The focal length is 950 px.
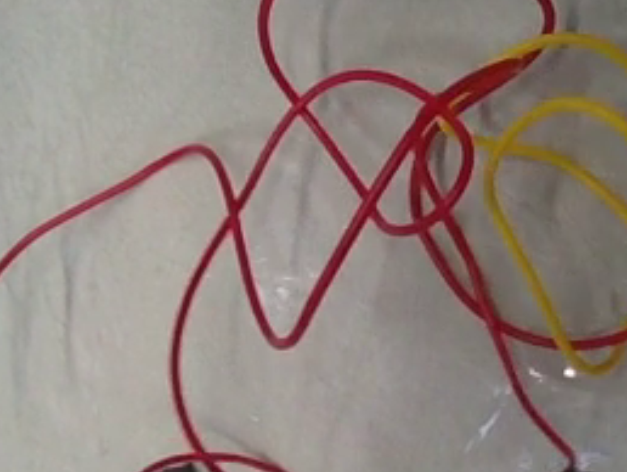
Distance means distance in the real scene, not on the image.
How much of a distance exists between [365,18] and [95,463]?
0.129 metres

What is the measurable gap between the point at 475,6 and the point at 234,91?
5.3 cm

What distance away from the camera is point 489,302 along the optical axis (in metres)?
0.180

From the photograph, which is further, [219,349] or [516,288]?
[219,349]

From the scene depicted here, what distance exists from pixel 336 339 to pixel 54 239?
0.239 feet

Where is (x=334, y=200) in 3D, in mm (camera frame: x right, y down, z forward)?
(4, -7, 191)

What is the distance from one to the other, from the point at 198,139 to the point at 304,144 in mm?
25

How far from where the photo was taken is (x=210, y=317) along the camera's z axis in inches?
8.34

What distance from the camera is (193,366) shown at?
21.7cm

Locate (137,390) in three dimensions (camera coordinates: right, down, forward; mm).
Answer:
(-41, 36, 226)

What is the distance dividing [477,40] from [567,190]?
3.1cm

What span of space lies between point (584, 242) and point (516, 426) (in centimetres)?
4.0

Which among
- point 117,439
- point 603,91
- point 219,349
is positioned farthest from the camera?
point 117,439

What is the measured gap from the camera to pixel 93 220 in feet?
0.724

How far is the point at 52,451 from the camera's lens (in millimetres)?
244

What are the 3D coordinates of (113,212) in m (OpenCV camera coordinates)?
(-0.044, -0.005, 0.217)

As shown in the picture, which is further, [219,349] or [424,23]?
[219,349]

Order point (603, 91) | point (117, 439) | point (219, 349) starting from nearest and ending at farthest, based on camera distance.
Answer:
point (603, 91)
point (219, 349)
point (117, 439)

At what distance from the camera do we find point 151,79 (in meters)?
0.205

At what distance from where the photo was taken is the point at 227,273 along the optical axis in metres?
0.207

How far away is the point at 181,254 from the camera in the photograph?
21.2 cm

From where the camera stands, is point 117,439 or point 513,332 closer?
point 513,332

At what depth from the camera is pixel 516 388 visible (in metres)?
0.181
